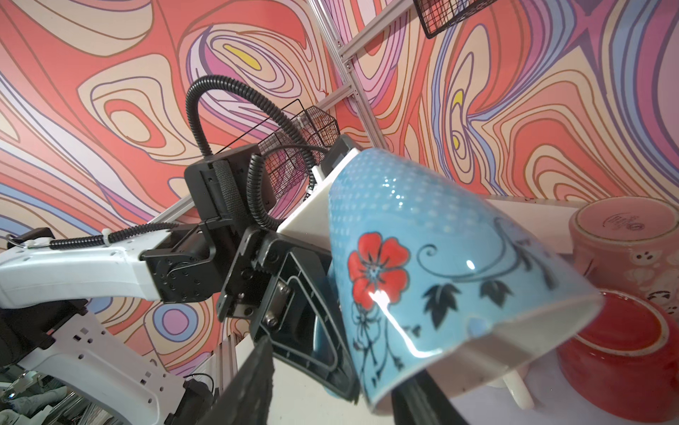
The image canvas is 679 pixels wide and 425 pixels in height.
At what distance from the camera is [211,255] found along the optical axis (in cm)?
22.2

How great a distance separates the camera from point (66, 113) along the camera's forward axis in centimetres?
51.8

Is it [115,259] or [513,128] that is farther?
[513,128]

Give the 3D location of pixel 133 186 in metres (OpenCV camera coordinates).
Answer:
(-0.472, -0.057, 0.584)

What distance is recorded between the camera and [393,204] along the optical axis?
0.299 feet

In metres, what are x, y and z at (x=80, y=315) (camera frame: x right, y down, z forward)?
(-0.334, 0.132, 0.322)

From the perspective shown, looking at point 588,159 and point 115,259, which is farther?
point 588,159

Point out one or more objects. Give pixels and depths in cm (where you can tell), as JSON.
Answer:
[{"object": "pink mug", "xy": [624, 236]}, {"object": "red cup", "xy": [624, 353]}, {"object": "red flower", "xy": [378, 273], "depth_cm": 8.0}]

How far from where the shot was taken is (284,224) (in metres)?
0.180

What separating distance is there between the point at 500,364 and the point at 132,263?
0.291m

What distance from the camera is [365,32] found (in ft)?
2.021

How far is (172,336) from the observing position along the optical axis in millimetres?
659

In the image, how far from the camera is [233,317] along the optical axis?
0.170m

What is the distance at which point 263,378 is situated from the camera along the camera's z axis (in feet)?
0.257

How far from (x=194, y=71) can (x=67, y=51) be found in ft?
0.785

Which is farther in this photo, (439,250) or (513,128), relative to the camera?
(513,128)

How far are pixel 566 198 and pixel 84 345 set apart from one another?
84.1 centimetres

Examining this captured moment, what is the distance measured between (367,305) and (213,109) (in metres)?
0.692
